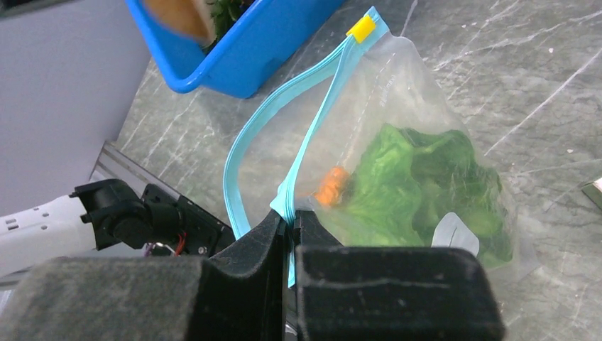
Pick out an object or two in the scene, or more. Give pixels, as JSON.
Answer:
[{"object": "zip-top bag", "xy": [434, 106]}]

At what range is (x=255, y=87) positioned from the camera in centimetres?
47.3

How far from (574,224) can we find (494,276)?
0.086 metres

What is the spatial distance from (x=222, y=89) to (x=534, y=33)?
38.3 centimetres

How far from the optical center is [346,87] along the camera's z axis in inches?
6.45

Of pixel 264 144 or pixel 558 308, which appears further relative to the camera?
pixel 264 144

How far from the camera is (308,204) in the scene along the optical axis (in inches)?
5.22

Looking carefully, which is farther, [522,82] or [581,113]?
[522,82]

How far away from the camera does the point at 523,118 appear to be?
31.7 cm

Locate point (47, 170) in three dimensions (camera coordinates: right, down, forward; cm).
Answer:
(-50.5, 0.2, 59.3)

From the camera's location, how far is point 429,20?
38.3 cm

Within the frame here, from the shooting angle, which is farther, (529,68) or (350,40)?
(529,68)

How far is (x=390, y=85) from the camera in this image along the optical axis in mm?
178

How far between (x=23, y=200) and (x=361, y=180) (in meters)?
0.707

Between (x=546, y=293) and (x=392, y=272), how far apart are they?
1.138ft

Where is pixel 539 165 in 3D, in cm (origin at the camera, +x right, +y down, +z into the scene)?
(23.2, -0.4, 30.4)

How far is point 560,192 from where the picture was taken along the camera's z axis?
292 millimetres

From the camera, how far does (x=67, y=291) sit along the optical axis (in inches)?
1.22
